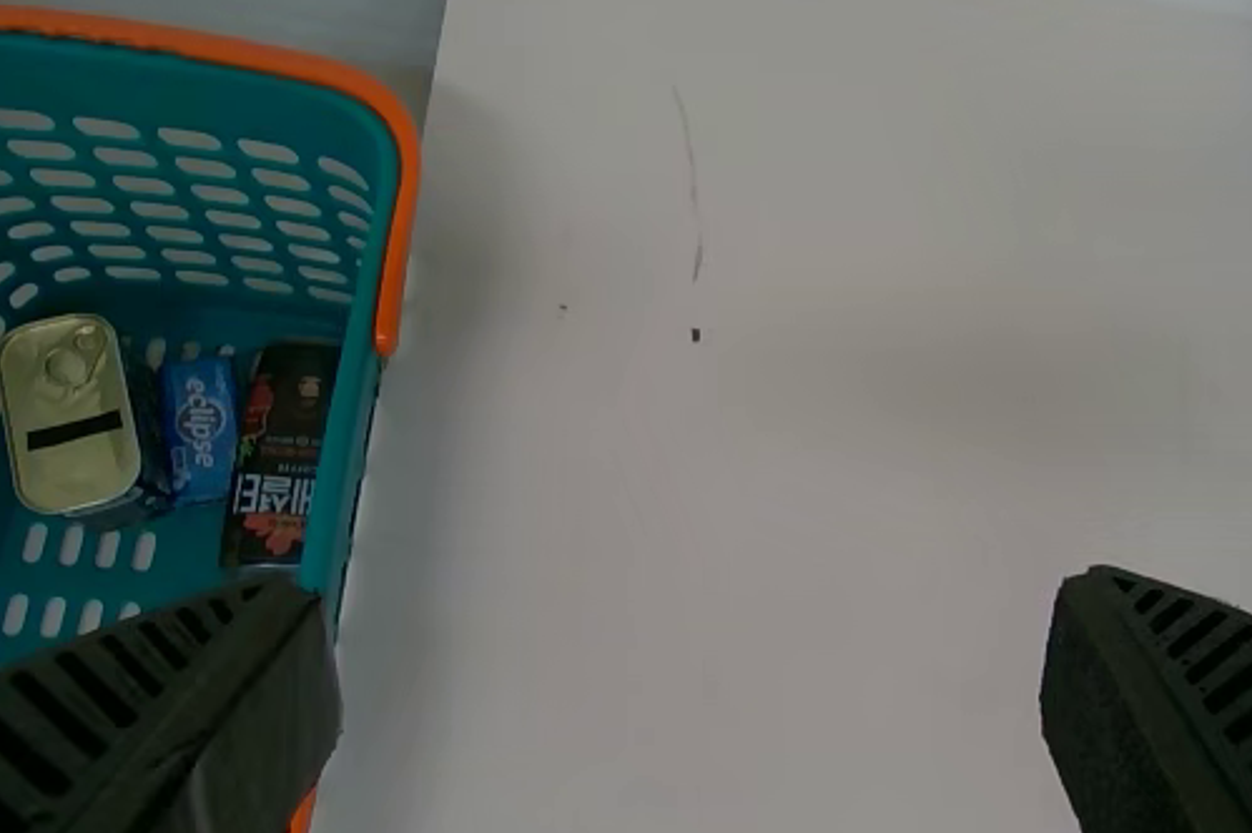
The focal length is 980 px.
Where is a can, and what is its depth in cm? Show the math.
Pixel: (68, 415)
Opposite edges: (6, 426), (129, 406)
Size in pixels = √((129 − 6)² + (426 − 406)²) = 125 px
True size ≈ 5.6 cm
Depth = focal length × true size ÷ size in pixels = 980 × 5.6 ÷ 125 = 43.9 cm
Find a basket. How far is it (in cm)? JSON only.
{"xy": [390, 201], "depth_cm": 35.6}
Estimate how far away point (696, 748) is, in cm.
38.5
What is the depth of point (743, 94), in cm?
46.6
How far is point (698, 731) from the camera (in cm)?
38.7
